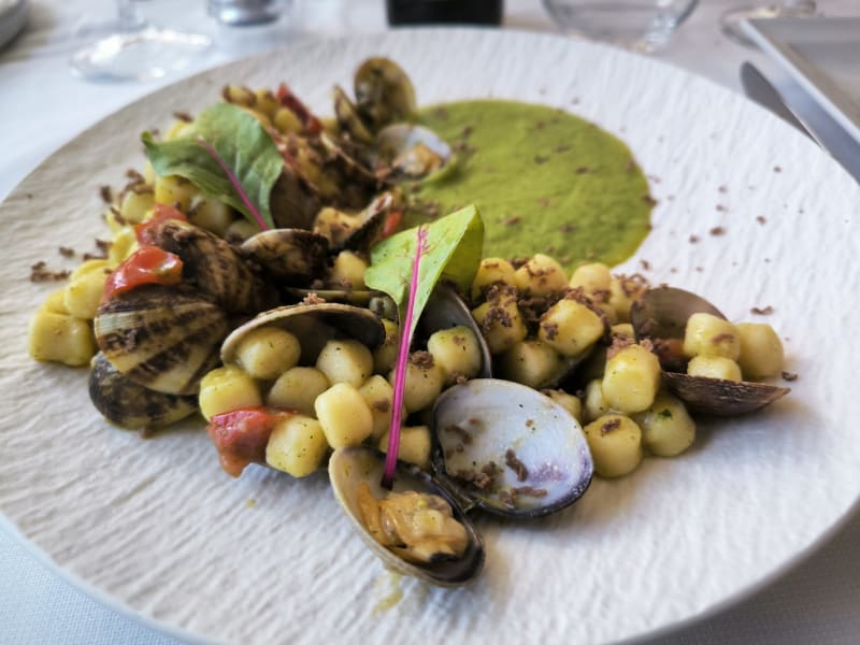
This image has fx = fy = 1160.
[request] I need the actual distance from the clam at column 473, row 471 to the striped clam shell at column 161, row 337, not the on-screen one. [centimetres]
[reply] About 8.0 centimetres
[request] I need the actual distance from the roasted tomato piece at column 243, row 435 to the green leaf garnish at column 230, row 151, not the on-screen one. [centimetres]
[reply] About 10.1 centimetres
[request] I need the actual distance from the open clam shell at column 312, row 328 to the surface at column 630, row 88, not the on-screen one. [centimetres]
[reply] About 17.6 centimetres
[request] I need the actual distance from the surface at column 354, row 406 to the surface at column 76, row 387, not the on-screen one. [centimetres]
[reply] About 8.0 centimetres
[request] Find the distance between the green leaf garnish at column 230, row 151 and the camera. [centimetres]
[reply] About 33.2 centimetres
